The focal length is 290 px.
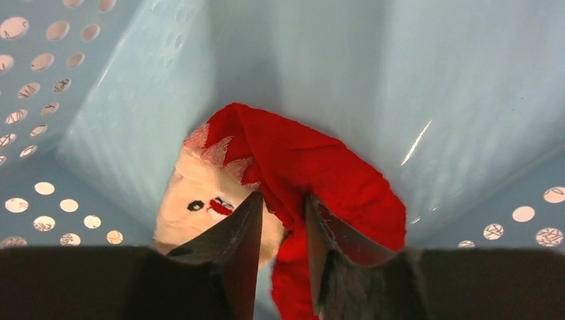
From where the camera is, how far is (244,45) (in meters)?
0.14

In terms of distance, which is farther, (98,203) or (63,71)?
(98,203)

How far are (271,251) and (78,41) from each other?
0.14m

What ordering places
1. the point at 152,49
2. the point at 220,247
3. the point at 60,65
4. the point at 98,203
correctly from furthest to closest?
1. the point at 98,203
2. the point at 152,49
3. the point at 60,65
4. the point at 220,247

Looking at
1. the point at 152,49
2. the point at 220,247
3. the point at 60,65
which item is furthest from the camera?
the point at 152,49

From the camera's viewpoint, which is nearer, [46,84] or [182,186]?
[46,84]

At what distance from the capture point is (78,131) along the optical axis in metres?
0.16

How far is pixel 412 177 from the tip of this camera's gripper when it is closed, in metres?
0.07

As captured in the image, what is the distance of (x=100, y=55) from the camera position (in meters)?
0.14

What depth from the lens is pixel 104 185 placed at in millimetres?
173

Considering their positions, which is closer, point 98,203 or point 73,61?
point 73,61

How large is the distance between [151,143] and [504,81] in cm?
17.9

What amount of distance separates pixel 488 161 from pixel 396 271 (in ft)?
0.47

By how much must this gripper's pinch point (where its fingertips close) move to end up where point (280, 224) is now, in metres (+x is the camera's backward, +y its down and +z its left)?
(-0.006, 0.015, 0.002)

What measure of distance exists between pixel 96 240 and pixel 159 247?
0.114 feet

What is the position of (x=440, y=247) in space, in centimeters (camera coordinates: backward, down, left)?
(-15.4, 4.5, -8.3)

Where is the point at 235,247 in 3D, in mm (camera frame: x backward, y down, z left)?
(-78, 23, 13)

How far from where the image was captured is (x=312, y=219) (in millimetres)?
110

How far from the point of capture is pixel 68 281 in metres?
0.03

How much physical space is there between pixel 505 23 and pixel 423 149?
2.45 inches

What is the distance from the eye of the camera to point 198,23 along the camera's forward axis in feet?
0.43

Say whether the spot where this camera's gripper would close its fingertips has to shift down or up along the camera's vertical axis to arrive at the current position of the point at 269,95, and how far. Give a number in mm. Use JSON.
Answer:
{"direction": "up", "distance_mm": 52}

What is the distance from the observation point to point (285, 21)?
0.423ft

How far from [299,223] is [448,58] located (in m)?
0.10

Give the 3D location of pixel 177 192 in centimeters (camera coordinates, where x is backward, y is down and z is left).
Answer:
(-15.8, 1.6, 5.9)

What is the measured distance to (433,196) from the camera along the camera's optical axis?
0.514 ft

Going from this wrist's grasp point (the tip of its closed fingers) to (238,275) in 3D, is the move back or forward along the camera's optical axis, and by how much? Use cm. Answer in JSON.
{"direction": "back", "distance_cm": 7.9}
